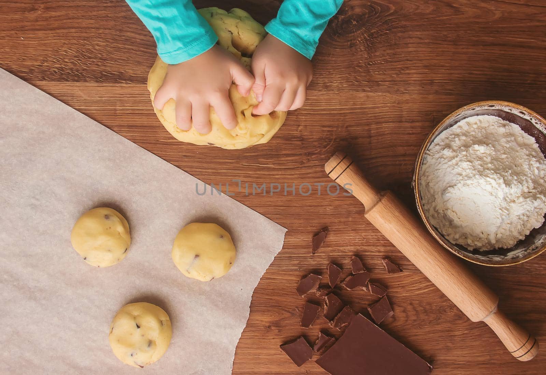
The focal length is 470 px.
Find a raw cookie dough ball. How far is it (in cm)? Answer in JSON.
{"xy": [243, 49], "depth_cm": 42.5}
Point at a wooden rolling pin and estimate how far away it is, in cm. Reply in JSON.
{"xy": [432, 257], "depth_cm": 44.8}
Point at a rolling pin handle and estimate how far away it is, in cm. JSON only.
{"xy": [352, 179], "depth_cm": 45.2}
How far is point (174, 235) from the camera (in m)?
0.49
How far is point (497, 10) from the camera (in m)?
0.48
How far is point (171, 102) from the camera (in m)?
0.41
